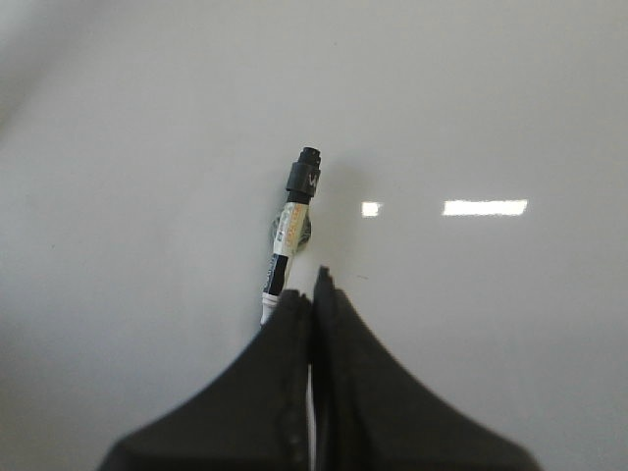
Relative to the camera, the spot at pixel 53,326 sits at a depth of 0.370 m.
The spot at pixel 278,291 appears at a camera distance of 0.341 m.
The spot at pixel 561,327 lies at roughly 0.348 m from the camera.
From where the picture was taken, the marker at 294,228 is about 0.344 m away.
